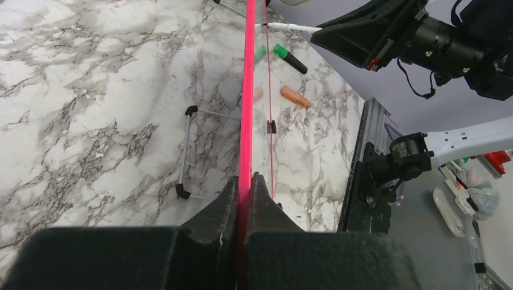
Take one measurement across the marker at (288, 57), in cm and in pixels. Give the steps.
Actual size ≈ 10.6 cm
Opposite edges: (274, 46), (306, 72)
Size in the image = √((306 - 274)² + (72 - 46)²) = 41 px
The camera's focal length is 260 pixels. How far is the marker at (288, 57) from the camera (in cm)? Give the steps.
Depth = focal length · actual size / size in the image = 260 · 10.6 / 41 = 67.2 cm
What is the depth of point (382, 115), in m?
0.832
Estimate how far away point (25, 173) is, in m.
0.279
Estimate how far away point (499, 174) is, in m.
0.992
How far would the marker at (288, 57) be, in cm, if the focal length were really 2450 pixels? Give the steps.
Depth = focal length · actual size / size in the image = 2450 · 10.6 / 41 = 633.4 cm
